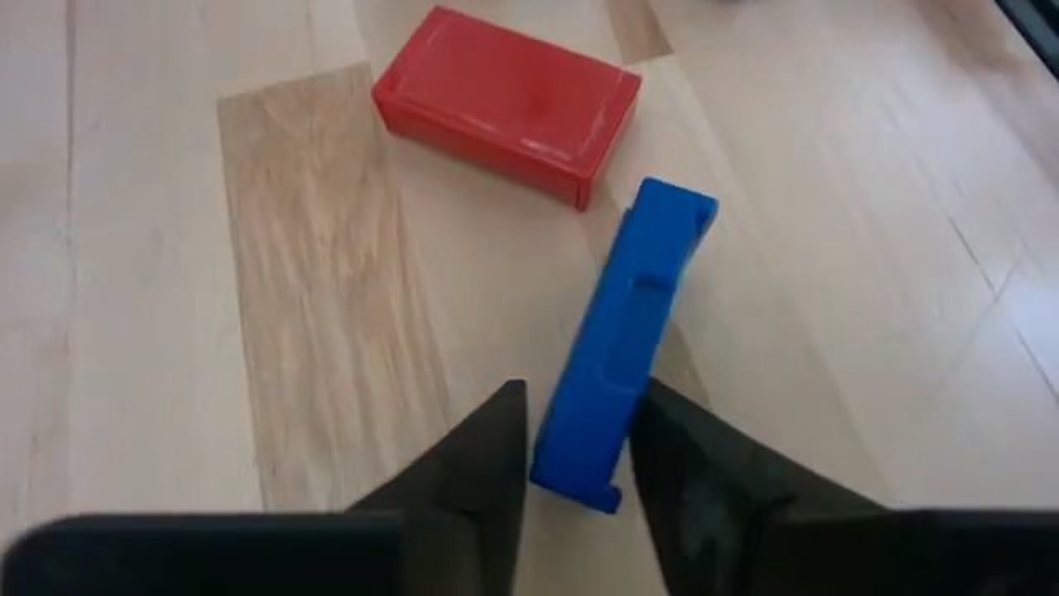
**Question:** What is the maximum extent of the red block near column 483, row 91, in m?
**Answer:** 0.062m

**Question:** Looking at the red block near column 483, row 91, how wide is it, in m?
**Answer:** 0.036m

**Question:** Estimate how far from the lens the blue block near column 667, row 221 is. [m]
**Answer:** 0.101m

